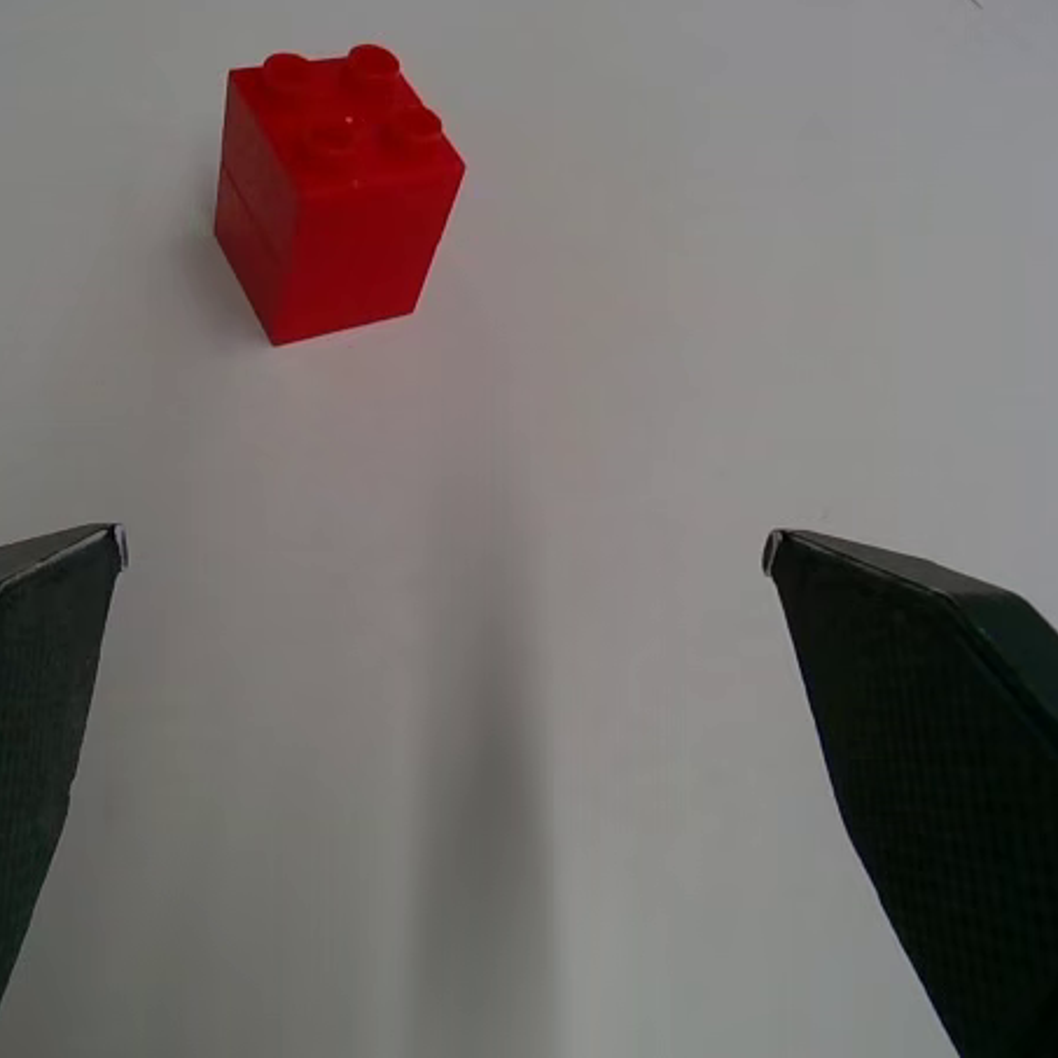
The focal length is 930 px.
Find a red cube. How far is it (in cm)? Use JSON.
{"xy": [337, 192], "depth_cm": 15.1}
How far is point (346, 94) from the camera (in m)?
0.162
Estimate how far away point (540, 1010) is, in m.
0.129
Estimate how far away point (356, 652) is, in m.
0.149
